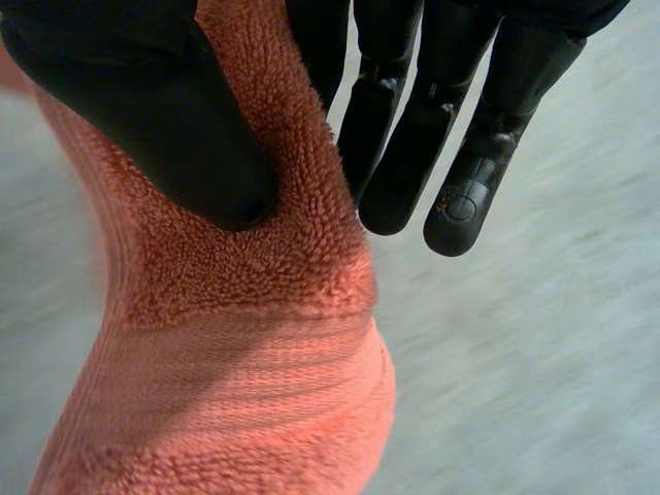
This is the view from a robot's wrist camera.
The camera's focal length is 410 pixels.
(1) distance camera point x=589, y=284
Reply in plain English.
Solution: 56.3 centimetres, roughly.
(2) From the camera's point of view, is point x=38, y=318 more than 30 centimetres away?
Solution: Yes.
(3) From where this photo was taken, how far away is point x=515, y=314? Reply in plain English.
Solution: Around 54.8 centimetres.
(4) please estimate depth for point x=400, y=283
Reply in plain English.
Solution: Estimated at 54.3 centimetres.
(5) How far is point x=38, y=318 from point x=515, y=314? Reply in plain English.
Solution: My estimate is 61.4 centimetres.
